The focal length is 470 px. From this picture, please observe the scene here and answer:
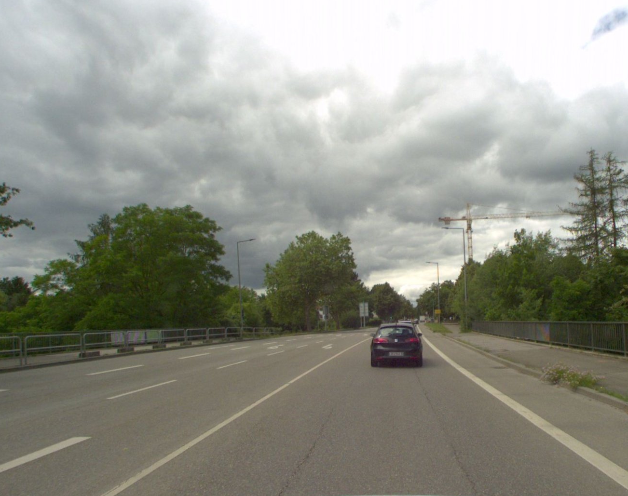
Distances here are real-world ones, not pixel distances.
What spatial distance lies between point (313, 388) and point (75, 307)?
36.8 metres

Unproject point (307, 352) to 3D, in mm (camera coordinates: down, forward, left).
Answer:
(5109, 22907, 258)

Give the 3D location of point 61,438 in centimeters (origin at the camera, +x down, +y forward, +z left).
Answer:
(255, 647, 334)

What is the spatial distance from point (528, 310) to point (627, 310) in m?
6.60

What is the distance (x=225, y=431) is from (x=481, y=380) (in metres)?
6.83

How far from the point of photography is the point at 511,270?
121 feet

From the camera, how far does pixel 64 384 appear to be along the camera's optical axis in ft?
40.6

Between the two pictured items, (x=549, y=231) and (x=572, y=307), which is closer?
(x=572, y=307)

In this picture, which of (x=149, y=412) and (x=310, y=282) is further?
(x=310, y=282)

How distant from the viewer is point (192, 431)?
21.5ft

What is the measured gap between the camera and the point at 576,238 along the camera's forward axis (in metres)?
36.7

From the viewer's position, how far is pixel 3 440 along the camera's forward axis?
6.53 m

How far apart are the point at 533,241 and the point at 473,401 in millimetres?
40473

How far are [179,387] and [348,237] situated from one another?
5887 cm

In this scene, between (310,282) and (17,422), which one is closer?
(17,422)

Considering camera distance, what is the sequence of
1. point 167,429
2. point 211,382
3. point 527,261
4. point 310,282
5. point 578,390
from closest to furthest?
point 167,429 → point 578,390 → point 211,382 → point 527,261 → point 310,282

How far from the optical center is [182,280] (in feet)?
137

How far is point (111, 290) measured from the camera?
1700 inches

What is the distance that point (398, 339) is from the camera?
559 inches

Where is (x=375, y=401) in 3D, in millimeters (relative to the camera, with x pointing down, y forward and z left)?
(2818, 8342, -1161)

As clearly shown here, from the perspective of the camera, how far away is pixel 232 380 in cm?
1232

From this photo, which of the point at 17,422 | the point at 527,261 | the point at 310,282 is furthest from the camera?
the point at 310,282

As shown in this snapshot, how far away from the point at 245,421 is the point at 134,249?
126ft
